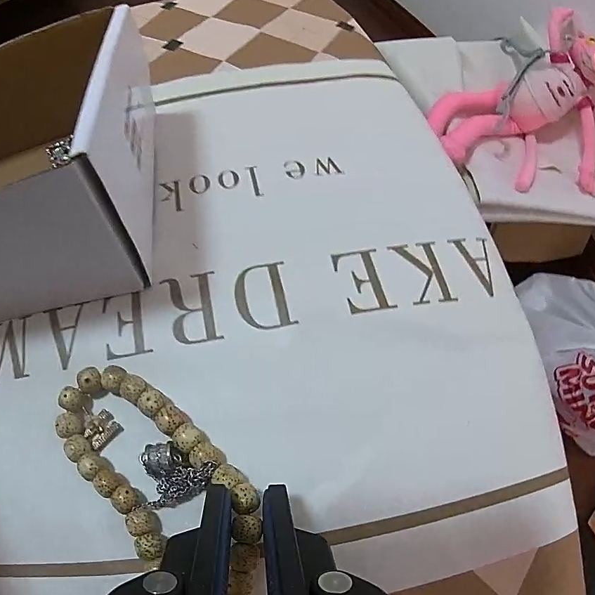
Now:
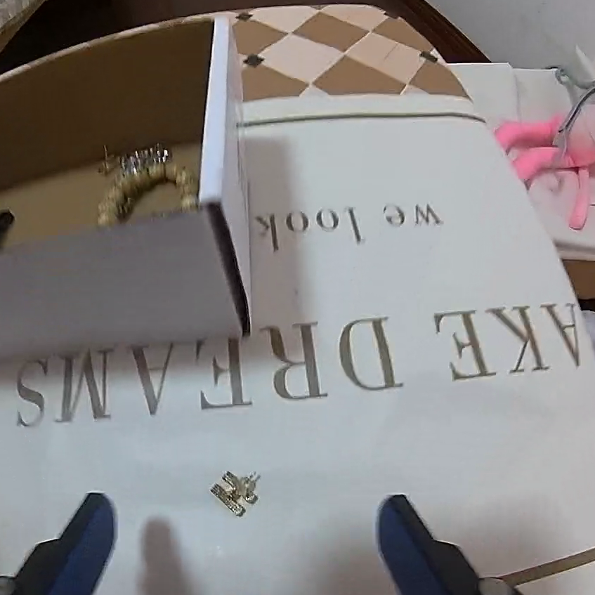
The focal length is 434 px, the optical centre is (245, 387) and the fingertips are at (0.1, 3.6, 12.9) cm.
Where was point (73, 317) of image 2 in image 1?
out of view
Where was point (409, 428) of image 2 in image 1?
[305, 361]
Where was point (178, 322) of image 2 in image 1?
[82, 279]
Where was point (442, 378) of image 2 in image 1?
[339, 313]
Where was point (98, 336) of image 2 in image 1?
[17, 303]
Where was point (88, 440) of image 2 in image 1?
[9, 398]
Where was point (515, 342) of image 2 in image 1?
[419, 276]
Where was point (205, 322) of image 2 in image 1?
[107, 277]
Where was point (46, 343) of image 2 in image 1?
out of view
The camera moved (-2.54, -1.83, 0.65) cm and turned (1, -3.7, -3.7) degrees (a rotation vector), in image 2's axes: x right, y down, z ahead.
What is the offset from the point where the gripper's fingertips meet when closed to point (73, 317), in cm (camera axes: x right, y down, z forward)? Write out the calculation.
Match in image 1: out of view, so can't triangulate
Depth by eye ≈ 13.9 cm
Right of the camera ≈ -5.9 cm
Down from the camera ≈ -2.4 cm
From the fingertips = (right, down, depth) - fingertips = (-5.9, -2.4, 13.9) - (0.1, 3.6, 12.9) = (-6.0, -6.0, 1.0) cm
Is that point where the fingertips would close? no
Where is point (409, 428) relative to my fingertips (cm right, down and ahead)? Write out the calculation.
Match in image 1: (305, 361)
Lens distortion: too large to triangulate
Depth by eye ≈ 14.1 cm
Right of the camera ≈ 5.6 cm
Down from the camera ≈ 1.4 cm
From the fingertips = (right, down, depth) - fingertips = (5.6, 1.4, 14.1) - (0.1, 3.6, 12.9) = (5.5, -2.2, 1.2) cm
Is that point where the fingertips would close? no
